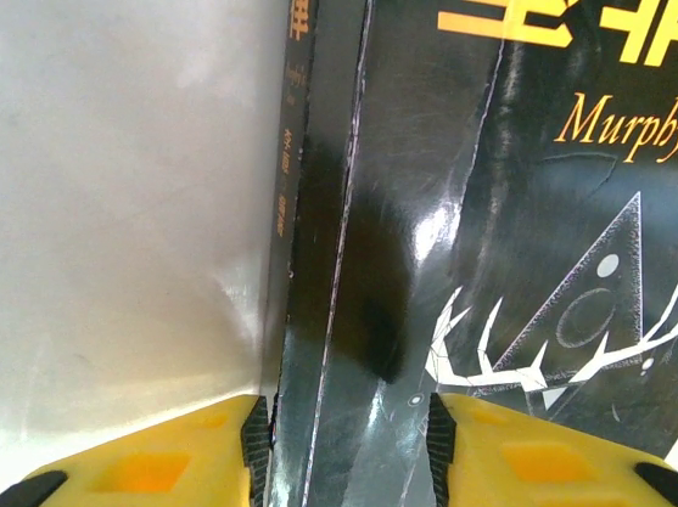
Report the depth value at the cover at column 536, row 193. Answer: The cover at column 536, row 193 sits about 84 mm away.
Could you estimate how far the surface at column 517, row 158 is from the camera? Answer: Its depth is about 78 mm.
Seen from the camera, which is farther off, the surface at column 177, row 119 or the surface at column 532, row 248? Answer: The more distant is the surface at column 532, row 248.
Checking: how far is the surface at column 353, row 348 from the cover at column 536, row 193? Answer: About 42 mm, straight-line.
